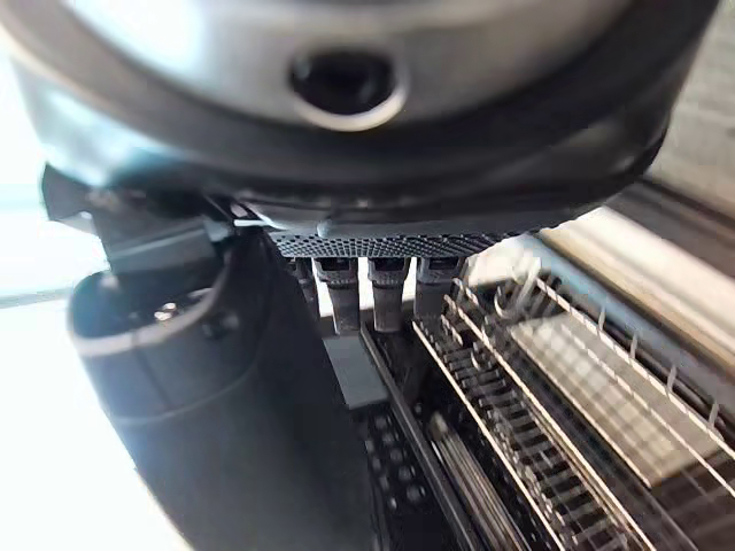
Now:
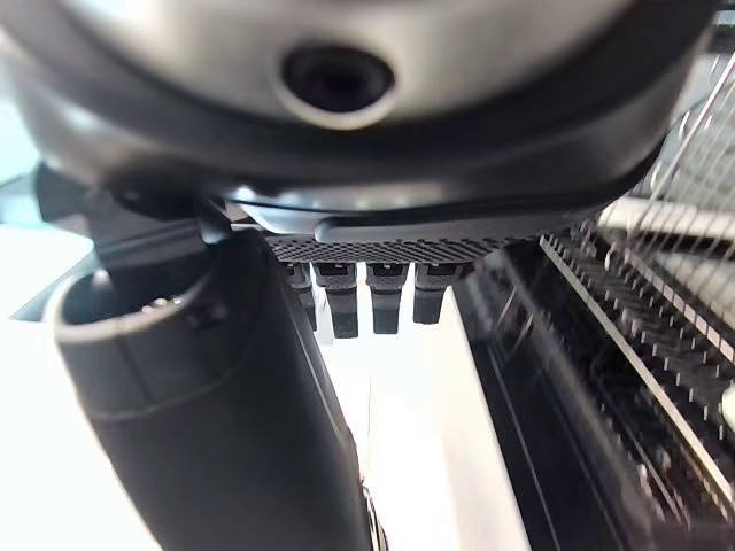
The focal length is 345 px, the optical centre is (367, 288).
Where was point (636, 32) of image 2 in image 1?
on the gripper
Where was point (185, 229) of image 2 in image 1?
moved
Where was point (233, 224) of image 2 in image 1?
moved
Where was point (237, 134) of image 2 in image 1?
moved
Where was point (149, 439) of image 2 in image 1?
moved
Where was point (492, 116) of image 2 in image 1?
on the gripper
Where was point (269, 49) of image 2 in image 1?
moved
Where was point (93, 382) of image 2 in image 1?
moved
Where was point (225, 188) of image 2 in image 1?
on the gripper
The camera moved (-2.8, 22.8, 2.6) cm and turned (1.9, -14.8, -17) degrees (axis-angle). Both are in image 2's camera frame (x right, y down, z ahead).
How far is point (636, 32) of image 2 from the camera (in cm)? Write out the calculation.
Same point in image 1: it moves with the camera, so can't triangulate
Depth by eye ~ 3.9 cm
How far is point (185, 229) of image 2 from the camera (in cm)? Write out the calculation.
Same point in image 1: it moved, so can't triangulate
Depth by eye ~ 5.4 cm
